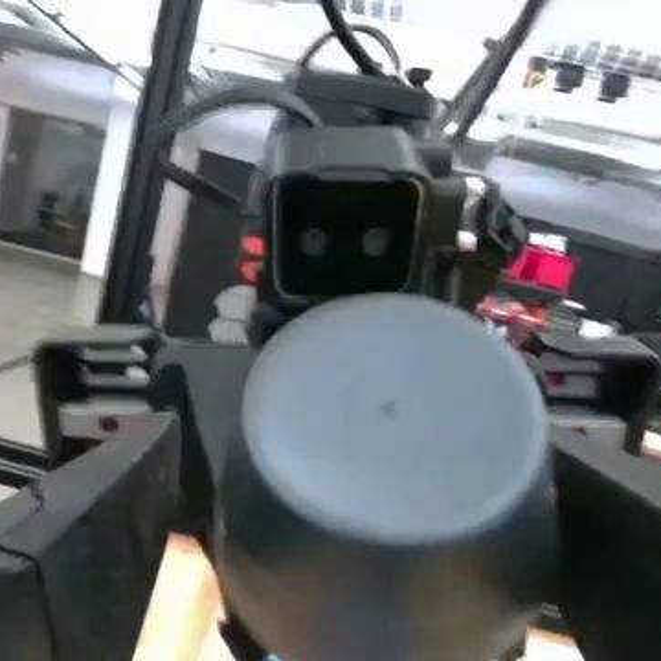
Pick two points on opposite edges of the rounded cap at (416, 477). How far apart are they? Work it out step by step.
Physical size ≈ 4.0 cm
Endpoints: (223, 477), (551, 477)
Apparent size = 551 − 223 = 328 px
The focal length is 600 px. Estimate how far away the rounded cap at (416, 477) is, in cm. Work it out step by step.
Distance = focal length × physical size / apparent size = 600 × 4.0 / 328 = 7.3 cm
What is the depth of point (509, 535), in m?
0.068
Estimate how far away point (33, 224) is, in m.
4.917
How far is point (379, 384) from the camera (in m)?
0.076
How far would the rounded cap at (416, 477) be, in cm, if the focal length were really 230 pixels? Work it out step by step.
Distance = focal length × physical size / apparent size = 230 × 4.0 / 328 = 2.8 cm
